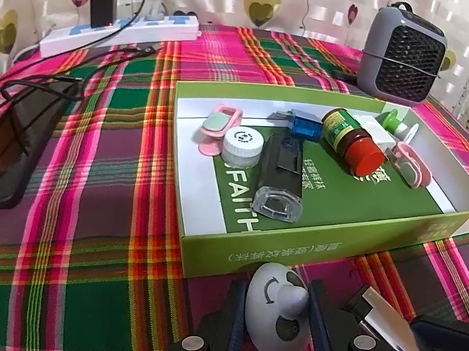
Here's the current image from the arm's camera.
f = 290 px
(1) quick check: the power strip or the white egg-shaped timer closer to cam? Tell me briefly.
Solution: Closer: the white egg-shaped timer
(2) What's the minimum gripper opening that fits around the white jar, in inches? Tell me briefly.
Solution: Close to 1.0 inches.
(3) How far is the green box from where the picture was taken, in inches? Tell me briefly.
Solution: Estimated at 5.5 inches.
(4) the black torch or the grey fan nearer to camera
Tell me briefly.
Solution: Should be the black torch.
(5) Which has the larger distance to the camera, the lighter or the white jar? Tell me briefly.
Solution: The white jar is farther.
